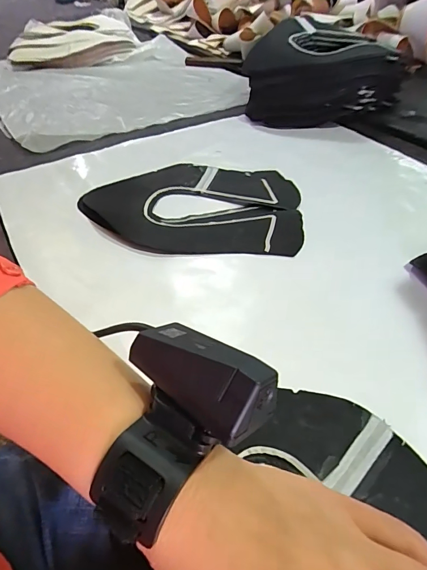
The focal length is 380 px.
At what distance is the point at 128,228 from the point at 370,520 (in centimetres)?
31.3

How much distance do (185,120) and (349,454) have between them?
0.504 m

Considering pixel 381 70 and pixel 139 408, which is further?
pixel 381 70

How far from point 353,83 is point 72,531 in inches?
24.65

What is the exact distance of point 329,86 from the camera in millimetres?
527

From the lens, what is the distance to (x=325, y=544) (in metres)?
0.157

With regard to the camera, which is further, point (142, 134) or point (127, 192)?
point (142, 134)

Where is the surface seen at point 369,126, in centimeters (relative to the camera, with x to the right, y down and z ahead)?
(24.6, -25.0, 59.1)

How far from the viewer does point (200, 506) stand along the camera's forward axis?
154 millimetres

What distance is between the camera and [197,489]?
158 mm

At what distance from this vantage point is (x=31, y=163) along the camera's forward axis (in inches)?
19.64

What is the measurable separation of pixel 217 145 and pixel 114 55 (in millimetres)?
473

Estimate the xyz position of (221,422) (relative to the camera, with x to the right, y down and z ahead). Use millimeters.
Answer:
(3, 54, 147)

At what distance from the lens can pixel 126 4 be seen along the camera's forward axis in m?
1.318

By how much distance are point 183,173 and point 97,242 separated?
146 mm

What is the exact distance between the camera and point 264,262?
35.6cm

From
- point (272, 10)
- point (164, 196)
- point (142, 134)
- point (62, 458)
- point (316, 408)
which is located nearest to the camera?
point (62, 458)

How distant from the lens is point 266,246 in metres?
0.361

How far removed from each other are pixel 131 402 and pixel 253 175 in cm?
36.0

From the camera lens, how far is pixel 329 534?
16.1cm

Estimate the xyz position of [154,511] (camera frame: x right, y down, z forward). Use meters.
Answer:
(-0.023, 0.087, 0.144)

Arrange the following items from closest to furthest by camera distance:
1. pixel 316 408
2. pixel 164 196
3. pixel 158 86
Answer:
pixel 316 408
pixel 164 196
pixel 158 86

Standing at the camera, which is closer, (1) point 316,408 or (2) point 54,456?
(2) point 54,456
